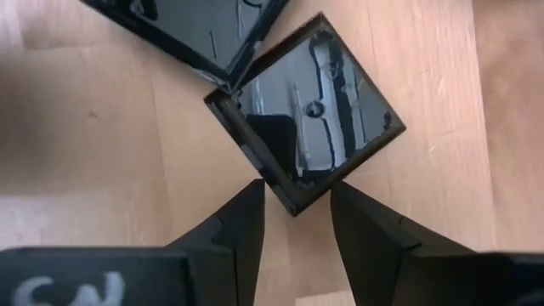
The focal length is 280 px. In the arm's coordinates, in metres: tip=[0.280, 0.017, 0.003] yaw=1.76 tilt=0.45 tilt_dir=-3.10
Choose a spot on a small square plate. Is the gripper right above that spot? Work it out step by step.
Small square plate: pixel (307, 127)
Spot straight below the gripper: (293, 198)
Offset right in the picture ≈ 0.006 m
Offset up in the picture ≈ 0.029 m
Picture right, in the arm's axes = (cos(yaw), sin(yaw)) = (cos(1.76), sin(1.76)) = (-0.188, 0.982)
Picture up, in the arm's axes = (-sin(yaw), cos(yaw)) = (-0.982, -0.188)
Move = offset right · picture right + offset up · picture up = 0.006 · (-0.188, 0.982) + 0.029 · (-0.982, -0.188) = (-0.030, 0.000) m
Goal = tip + move = (0.280, 0.017) + (-0.030, 0.000) = (0.250, 0.017) m
Length of the move = √((-0.030)² + 0.000²) = 0.030 m
Lined up (within 0.02 m)? 0.030 ≥ 0.02, so no
